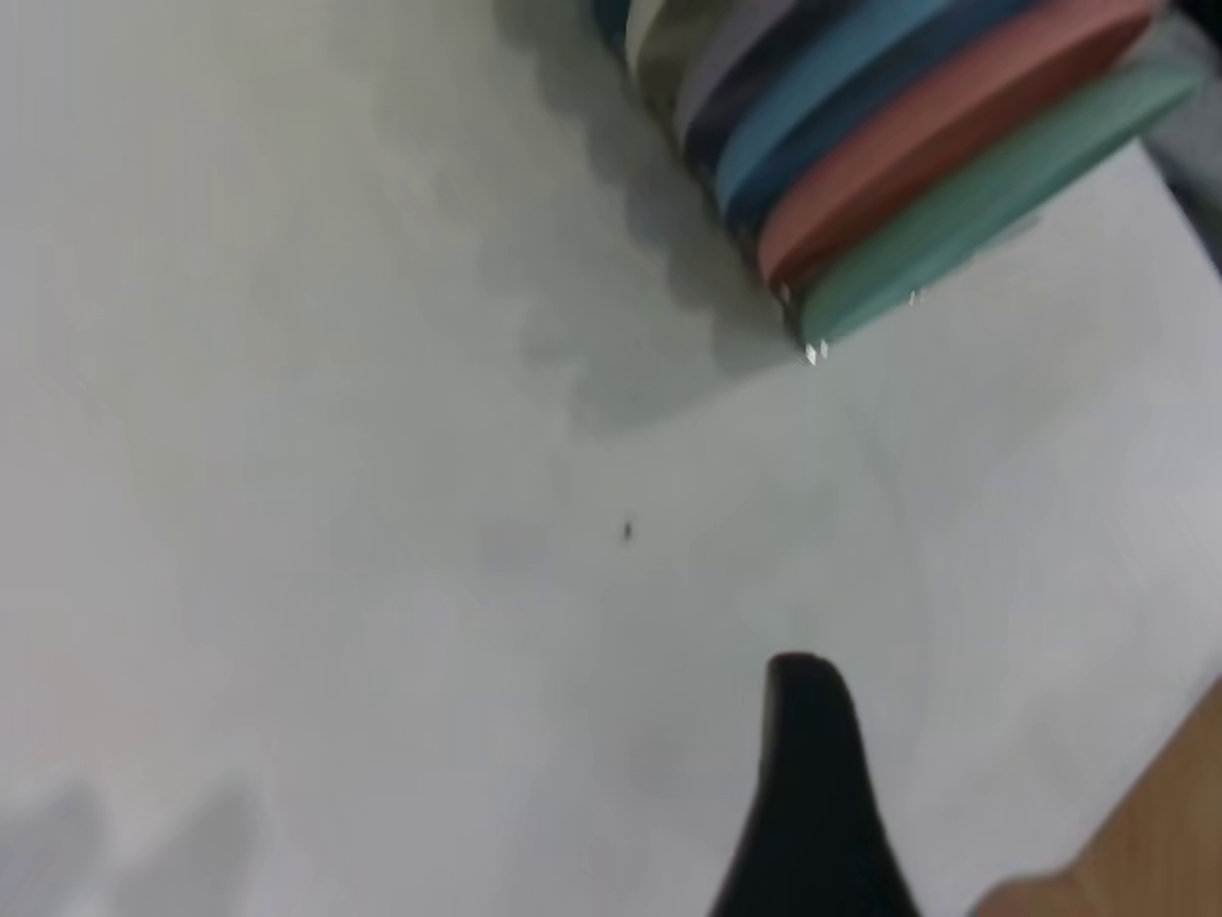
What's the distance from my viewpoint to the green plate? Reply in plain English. I'd say 18.0 inches.
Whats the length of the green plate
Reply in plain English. I make the green plate about 7.5 inches.
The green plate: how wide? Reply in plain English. 1.2 inches or so.
